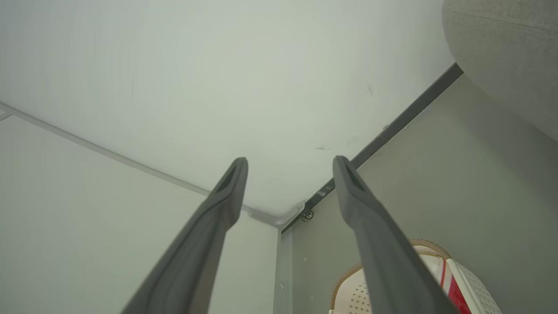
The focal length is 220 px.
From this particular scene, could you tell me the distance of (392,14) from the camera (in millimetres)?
559

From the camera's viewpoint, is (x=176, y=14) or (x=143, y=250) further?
(x=143, y=250)

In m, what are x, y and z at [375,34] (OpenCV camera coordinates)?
(0.270, -0.337, 0.592)

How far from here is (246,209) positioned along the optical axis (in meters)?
1.079

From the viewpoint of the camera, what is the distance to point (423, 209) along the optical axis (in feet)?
1.878

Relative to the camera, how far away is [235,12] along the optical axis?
1.883 ft

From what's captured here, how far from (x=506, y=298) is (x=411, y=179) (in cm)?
34.0

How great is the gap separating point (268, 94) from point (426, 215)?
0.575m

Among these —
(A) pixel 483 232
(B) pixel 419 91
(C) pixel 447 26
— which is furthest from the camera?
(B) pixel 419 91

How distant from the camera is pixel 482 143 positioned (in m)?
0.506

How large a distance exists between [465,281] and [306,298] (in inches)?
25.77

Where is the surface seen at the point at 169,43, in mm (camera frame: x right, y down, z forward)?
(-322, -333, 633)

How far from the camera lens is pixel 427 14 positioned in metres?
0.553

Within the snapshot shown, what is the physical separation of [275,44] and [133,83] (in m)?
0.494

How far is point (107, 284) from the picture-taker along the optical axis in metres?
0.620

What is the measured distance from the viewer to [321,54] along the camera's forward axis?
633 millimetres

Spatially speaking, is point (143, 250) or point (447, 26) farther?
point (143, 250)

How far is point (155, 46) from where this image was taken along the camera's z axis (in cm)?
63.7

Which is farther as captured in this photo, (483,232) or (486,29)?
(483,232)

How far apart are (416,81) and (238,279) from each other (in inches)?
36.84

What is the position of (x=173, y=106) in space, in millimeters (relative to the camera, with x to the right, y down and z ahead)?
(-372, -178, 767)

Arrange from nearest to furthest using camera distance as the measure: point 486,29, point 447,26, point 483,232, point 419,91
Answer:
point 486,29 < point 447,26 < point 483,232 < point 419,91

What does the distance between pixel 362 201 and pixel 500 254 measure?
529mm
